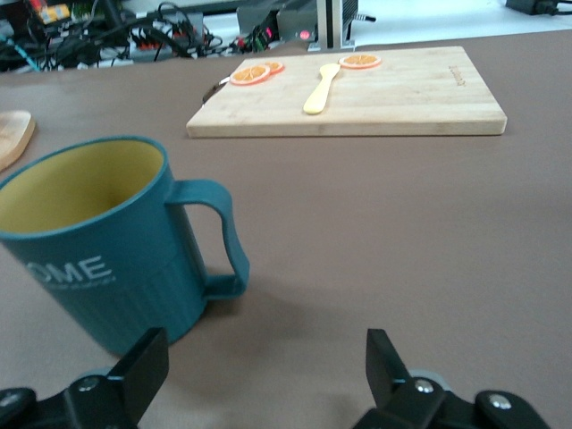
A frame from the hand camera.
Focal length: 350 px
Prompt: Along the line the hand is pointing, how far ahead of the fingertips does the rectangular wooden cutting board at pixel <427, 91> lie, in cm?
Response: 23.8 cm.

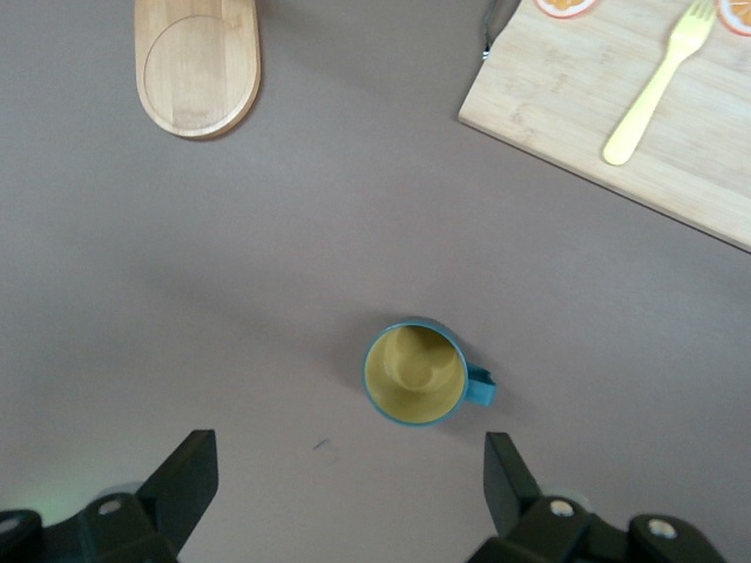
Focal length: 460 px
Prompt: Along the line the hand is pointing, how far ahead of the fingertips does the cup at pixel <418, 378> lie, in cm?
Response: 27.1 cm.

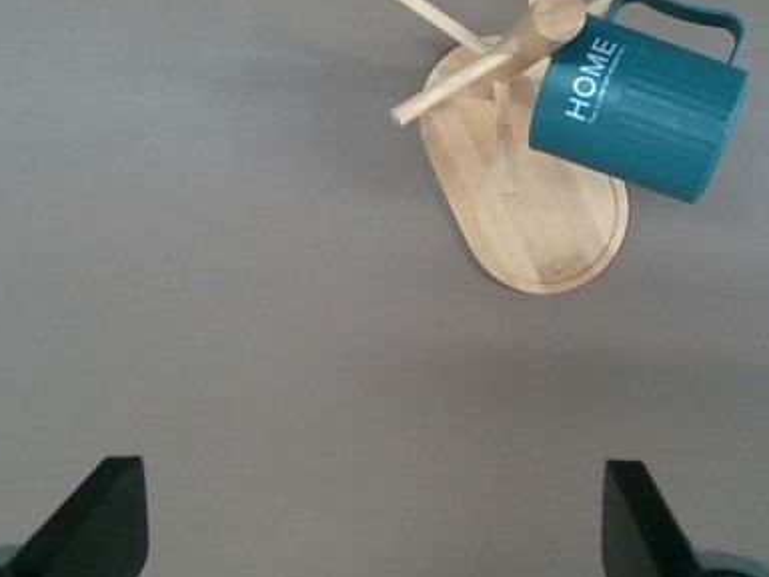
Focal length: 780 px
Prompt: Along the line the hand is pointing, how far ahead of the fingertips does the teal cup at pixel <637, 109> lie, in cm?
Response: 23.9 cm.

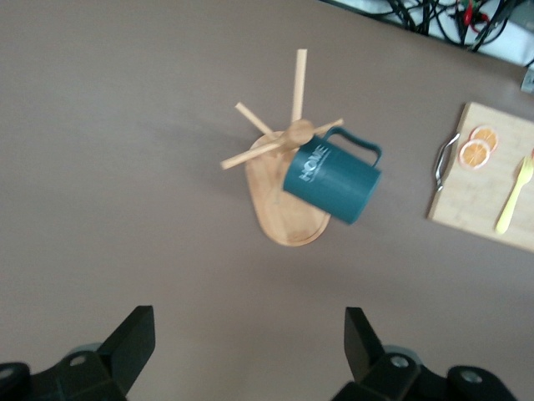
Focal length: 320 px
Prompt: Along the line the hand is pointing, how far ahead of the fingertips does the teal cup at pixel <325, 175> lie, in cm?
Response: 21.0 cm.

